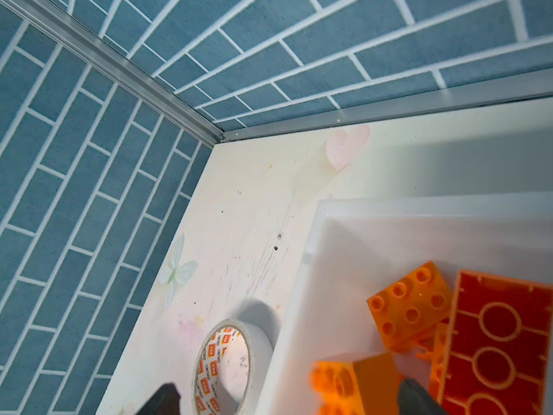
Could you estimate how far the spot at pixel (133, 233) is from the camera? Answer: Approximately 0.533 meters
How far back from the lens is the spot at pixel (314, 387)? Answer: Approximately 0.161 meters
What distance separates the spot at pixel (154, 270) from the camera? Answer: Approximately 0.561 meters
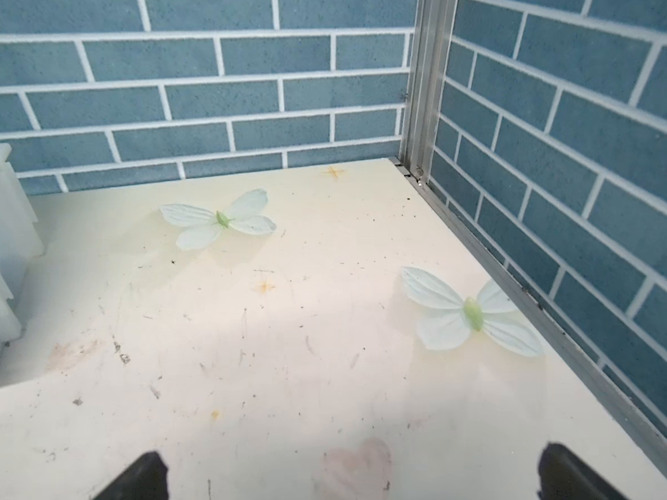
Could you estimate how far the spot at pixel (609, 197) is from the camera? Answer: Approximately 0.299 meters
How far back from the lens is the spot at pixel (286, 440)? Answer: Approximately 0.213 meters
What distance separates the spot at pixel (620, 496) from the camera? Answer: Approximately 0.073 meters
